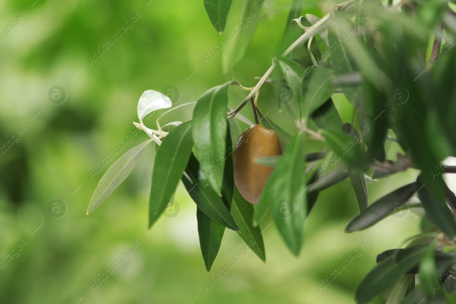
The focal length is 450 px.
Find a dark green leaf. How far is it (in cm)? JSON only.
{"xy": [288, 195], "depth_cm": 11.9}
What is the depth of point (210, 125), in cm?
14.0
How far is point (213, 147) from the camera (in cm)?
13.8
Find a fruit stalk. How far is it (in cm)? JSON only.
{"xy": [254, 110], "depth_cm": 17.0}
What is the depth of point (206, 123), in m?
0.141
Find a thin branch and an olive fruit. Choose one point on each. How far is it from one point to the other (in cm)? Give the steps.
Thin branch: pixel (436, 43), depth: about 15.5 cm
Olive fruit: pixel (248, 156), depth: about 16.1 cm
Offset across the image: about 7.5 cm
Depth offset = 16.1 - 15.5 = 0.6 cm
Distance = sqrt(offset across the image^2 + depth offset^2) = sqrt(7.5^2 + 0.6^2) = 7.5 cm
